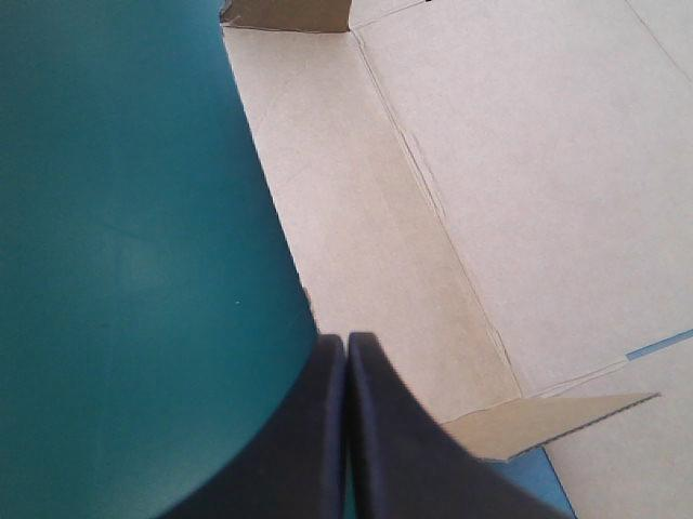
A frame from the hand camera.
The point at <356, 56> lies at a distance from the board at <520, 195> of about 156 mm.
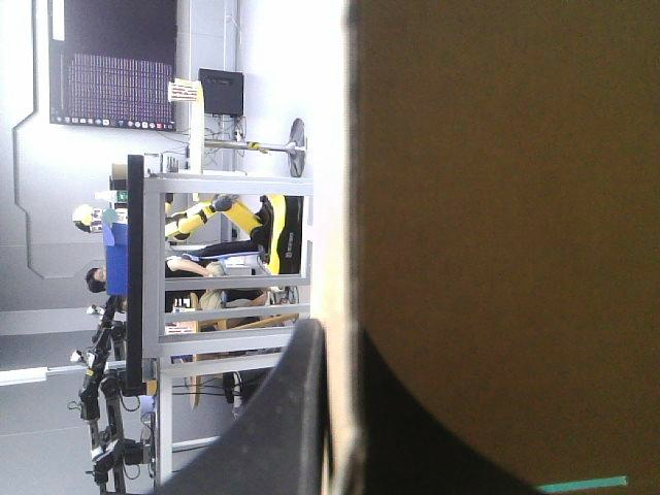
The point at <24, 312> lies at a distance from the point at <64, 100> of about 2106 mm.
